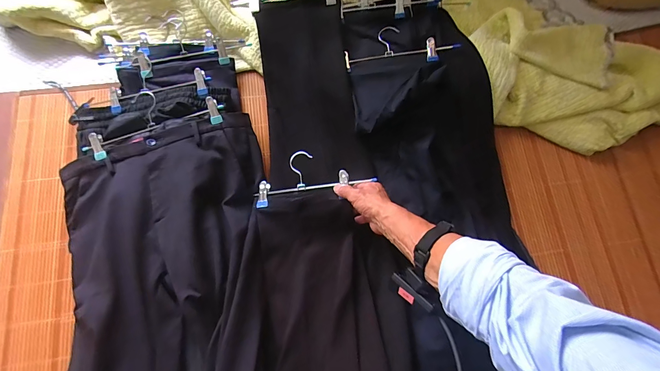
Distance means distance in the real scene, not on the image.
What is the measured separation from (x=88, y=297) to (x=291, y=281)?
1.147 feet

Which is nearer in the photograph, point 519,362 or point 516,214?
point 519,362

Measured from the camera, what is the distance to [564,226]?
0.692m

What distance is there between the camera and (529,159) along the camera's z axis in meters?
0.727

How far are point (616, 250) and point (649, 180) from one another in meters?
0.189

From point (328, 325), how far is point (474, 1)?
834 mm

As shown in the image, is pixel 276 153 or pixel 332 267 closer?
pixel 332 267

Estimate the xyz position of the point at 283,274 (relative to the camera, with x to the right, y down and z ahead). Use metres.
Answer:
(-0.088, 0.169, 0.600)

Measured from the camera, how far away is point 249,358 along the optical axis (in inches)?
21.03

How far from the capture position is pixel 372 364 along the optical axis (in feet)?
1.730

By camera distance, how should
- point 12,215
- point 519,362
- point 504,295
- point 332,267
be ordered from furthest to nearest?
1. point 12,215
2. point 332,267
3. point 504,295
4. point 519,362

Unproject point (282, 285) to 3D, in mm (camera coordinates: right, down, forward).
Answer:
(-90, 187, 595)

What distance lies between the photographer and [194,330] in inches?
21.05

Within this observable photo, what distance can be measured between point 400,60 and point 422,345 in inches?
22.43

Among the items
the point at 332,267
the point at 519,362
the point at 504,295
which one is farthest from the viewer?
the point at 332,267

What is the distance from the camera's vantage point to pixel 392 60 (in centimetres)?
70.0

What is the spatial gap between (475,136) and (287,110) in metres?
0.408

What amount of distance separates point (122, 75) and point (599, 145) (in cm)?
107.6

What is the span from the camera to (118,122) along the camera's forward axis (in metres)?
0.657

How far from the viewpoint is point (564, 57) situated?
71.9 cm

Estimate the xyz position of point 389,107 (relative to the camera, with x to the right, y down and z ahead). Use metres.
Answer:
(0.118, -0.156, 0.633)

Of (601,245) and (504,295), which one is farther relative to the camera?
(601,245)

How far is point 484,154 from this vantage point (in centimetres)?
68.9
